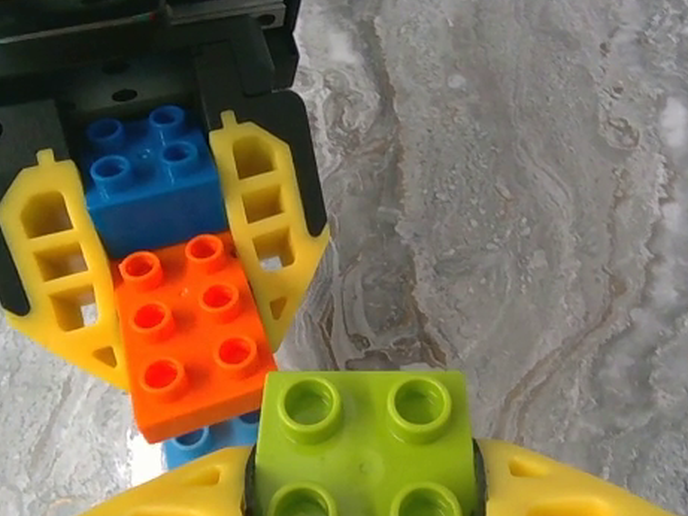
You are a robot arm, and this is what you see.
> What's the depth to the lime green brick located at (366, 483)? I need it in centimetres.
7.9 centimetres
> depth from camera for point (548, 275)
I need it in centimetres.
25.1 centimetres
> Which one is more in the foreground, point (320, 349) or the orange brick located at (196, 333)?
the orange brick located at (196, 333)
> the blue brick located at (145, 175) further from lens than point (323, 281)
no
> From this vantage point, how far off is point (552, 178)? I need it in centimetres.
27.8 centimetres
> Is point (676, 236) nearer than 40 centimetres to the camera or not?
yes
